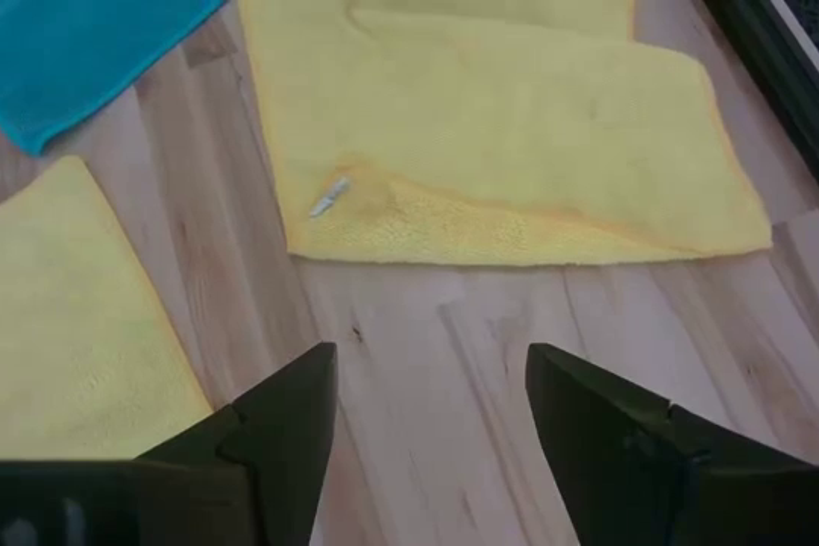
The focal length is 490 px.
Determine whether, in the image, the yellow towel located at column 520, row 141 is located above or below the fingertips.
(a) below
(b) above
b
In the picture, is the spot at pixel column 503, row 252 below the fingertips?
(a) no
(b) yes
a
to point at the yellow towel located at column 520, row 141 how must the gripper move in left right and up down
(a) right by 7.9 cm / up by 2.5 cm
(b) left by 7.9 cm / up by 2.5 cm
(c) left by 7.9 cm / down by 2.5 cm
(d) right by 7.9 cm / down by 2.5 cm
a
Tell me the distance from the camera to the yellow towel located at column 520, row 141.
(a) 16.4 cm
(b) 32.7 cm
b
